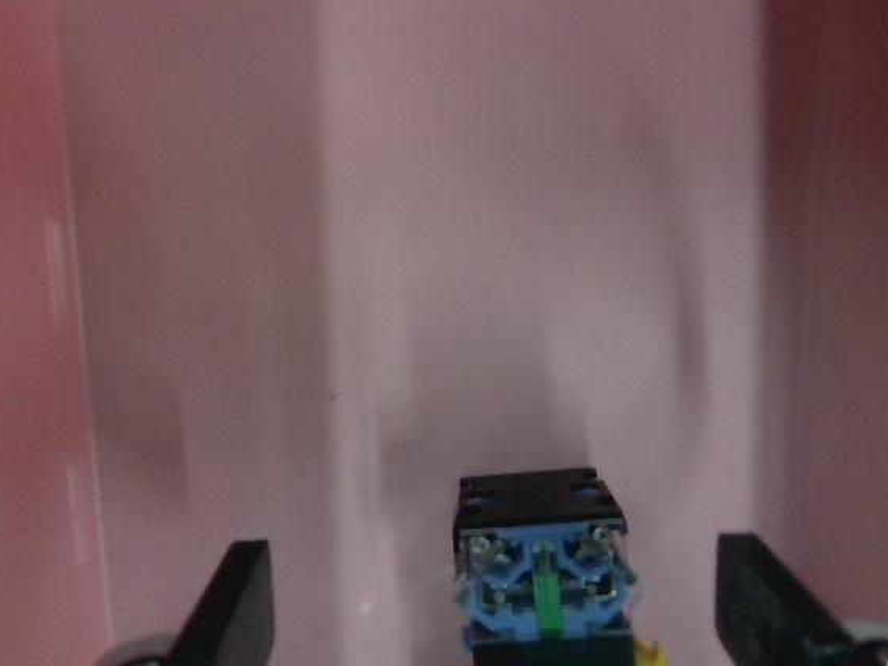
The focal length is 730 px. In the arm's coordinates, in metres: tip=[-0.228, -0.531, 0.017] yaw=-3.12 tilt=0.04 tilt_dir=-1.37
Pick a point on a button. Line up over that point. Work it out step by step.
Button: at (540, 572)
Going straight down, the gripper lands at: (489, 554)
Gap right in the picture: about 0.009 m
Gap up in the picture: about 0.003 m
Picture right, in the arm's axes = (cos(yaw), sin(yaw)) = (cos(-3.12), sin(-3.12)) = (-1.000, -0.022)
Picture up, in the arm's axes = (-sin(yaw), cos(yaw)) = (0.022, -1.000)
Move = gap right * picture right + gap up * picture up = 0.009 * (-1.000, -0.022) + 0.003 * (0.022, -1.000) = (-0.009, -0.003) m
New position = tip + move = (-0.228, -0.531) + (-0.009, -0.003) = (-0.237, -0.534) m
Distance to move = sqrt((-0.009)^2 + (-0.003)^2) = 0.009 m
Lined up before moving (within 0.02 m)? 0.009 < 0.02, so yes
